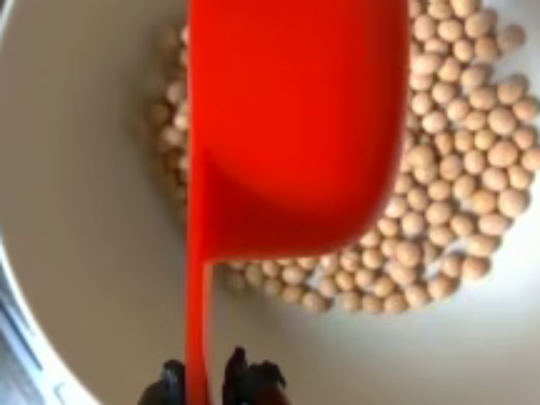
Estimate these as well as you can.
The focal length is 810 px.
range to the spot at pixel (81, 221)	22 centimeters
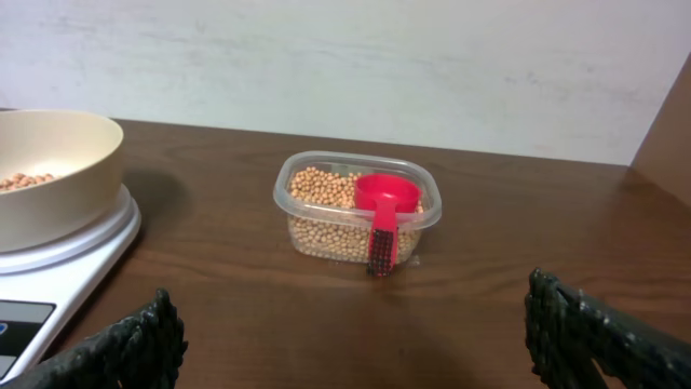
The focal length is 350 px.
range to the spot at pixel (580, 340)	7 centimeters
